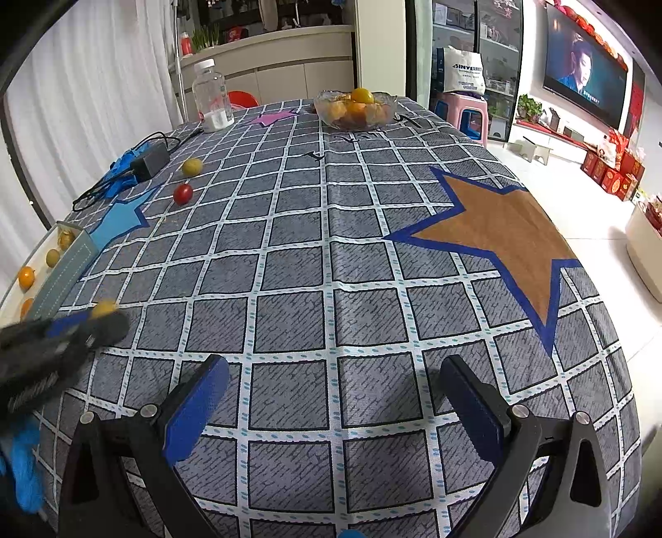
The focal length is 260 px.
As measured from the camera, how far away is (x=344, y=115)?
299 millimetres

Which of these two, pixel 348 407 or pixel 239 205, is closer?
pixel 348 407

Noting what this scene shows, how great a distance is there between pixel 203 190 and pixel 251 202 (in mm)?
81

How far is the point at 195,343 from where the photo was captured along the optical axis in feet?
0.415

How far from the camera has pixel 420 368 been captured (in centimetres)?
11.3

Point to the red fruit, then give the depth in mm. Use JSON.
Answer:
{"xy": [183, 193], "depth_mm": 218}

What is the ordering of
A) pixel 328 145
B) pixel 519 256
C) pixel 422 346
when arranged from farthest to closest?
pixel 328 145, pixel 519 256, pixel 422 346

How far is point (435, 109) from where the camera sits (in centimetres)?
130.8

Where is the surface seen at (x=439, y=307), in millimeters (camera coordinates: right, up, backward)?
(58, -14, -133)

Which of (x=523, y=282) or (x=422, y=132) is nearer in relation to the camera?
(x=523, y=282)

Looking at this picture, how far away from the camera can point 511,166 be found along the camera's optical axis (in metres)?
1.411

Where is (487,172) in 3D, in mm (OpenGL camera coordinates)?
(159, 114, -212)

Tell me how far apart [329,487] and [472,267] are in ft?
0.484

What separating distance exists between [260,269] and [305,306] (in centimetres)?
4.3

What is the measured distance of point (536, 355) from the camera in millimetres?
105

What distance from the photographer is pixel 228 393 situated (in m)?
0.109

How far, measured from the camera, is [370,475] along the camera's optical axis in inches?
3.28

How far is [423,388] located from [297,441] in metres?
0.062

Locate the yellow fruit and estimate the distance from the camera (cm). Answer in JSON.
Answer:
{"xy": [192, 166], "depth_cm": 25.7}
